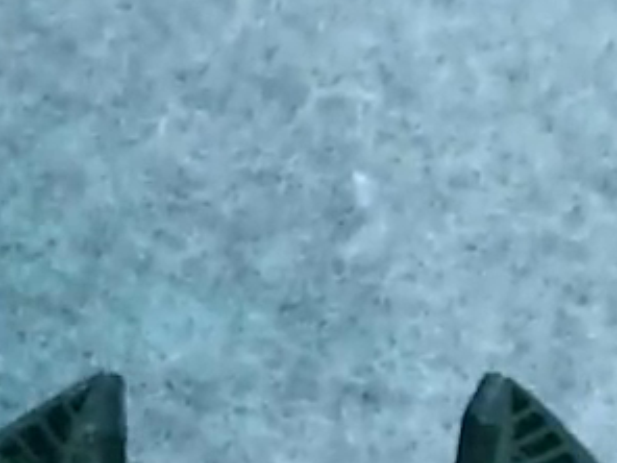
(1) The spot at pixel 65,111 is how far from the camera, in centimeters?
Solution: 13
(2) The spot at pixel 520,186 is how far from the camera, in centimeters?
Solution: 15
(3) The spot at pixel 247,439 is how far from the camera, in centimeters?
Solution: 14
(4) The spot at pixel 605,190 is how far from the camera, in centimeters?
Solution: 15
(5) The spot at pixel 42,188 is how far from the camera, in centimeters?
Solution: 13
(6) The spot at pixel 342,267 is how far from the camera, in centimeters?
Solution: 14
